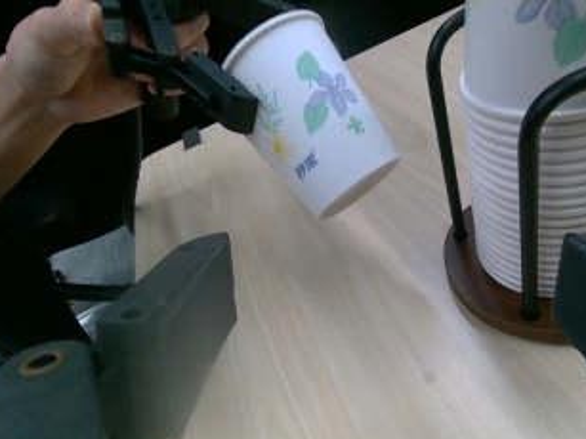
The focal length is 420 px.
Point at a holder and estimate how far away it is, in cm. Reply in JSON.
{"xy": [516, 312], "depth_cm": 19.9}
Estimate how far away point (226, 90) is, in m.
0.184
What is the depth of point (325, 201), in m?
0.194
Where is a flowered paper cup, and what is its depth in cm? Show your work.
Position in the image: (319, 138)
Endpoints: (253, 144), (356, 85)
Apparent size = √((356 − 253)² + (144 − 85)²) = 119 px
Real size ≈ 5.7 cm
Depth = focal length × real size / apparent size = 420 × 5.7 / 119 = 20.1 cm
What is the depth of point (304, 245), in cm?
29.6
